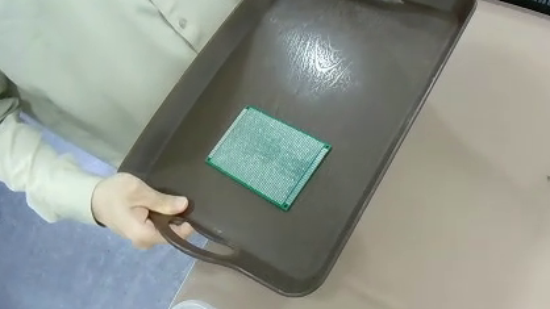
- the thin green board at 265,154 width across (cm): 8
- measured depth of the thin green board at 265,154 (cm): 52
